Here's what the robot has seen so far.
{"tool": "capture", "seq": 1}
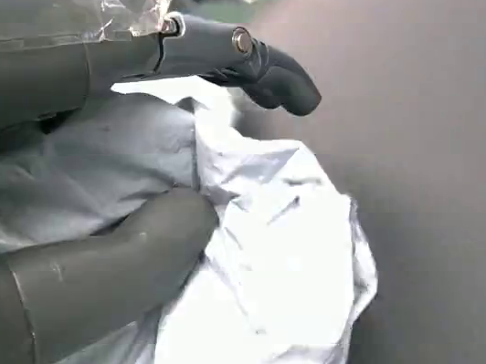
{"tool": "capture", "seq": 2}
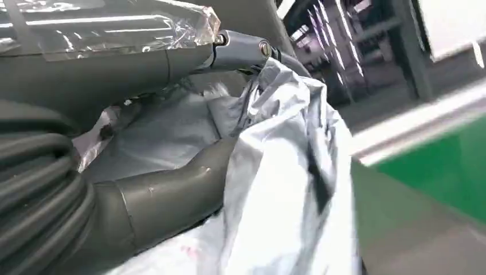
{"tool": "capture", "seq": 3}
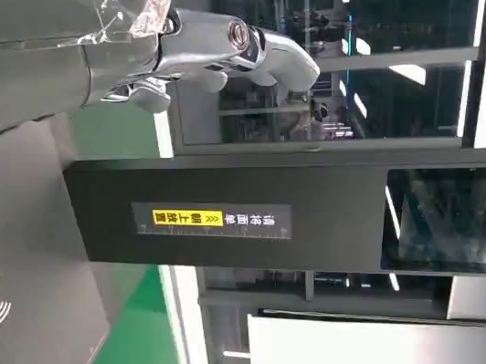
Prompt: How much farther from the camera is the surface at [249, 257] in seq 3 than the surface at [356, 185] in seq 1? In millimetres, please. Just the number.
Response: 369

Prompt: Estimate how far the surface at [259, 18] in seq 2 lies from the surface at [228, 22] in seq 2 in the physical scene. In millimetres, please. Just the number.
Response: 30

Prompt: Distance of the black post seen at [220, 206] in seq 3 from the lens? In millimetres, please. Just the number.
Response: 502

